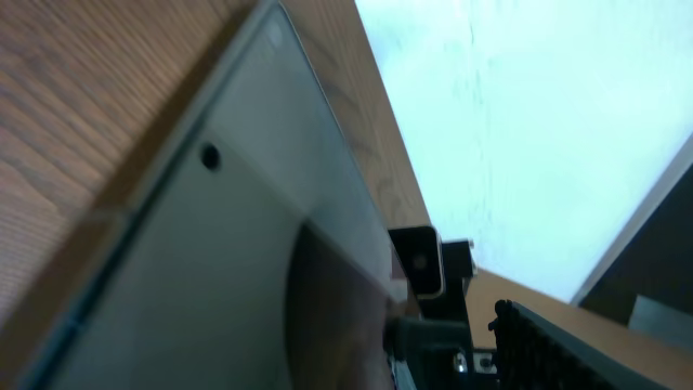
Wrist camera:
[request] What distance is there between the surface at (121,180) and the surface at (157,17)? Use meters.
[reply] 0.123 meters
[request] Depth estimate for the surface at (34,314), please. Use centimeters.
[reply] 24.8 centimeters
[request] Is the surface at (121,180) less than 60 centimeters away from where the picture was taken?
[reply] yep
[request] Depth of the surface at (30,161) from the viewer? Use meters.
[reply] 0.219 meters
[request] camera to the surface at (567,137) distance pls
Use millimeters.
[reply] 432 millimeters
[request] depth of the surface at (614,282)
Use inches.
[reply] 28.4 inches
